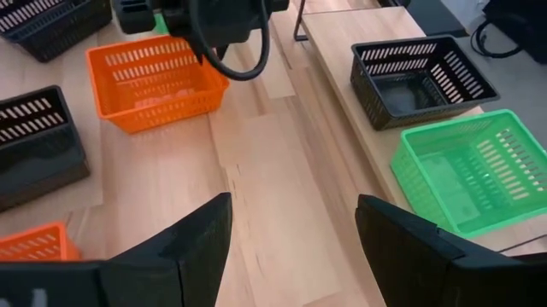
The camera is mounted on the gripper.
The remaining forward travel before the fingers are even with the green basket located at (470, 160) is 9.2 inches.
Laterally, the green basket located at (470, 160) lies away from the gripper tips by 9.7 inches to the right.
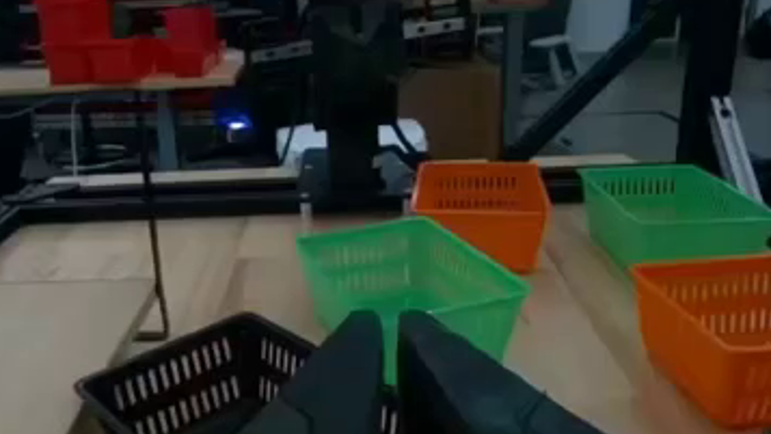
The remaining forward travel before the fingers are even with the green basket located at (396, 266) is 16.4 inches.
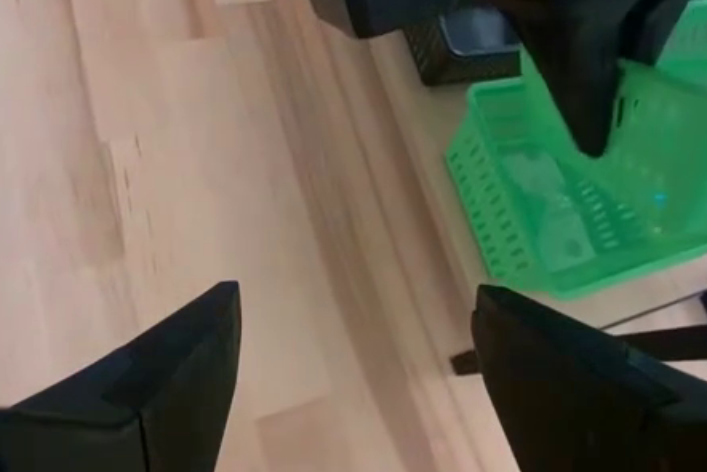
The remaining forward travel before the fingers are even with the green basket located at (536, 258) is 5.0 inches.
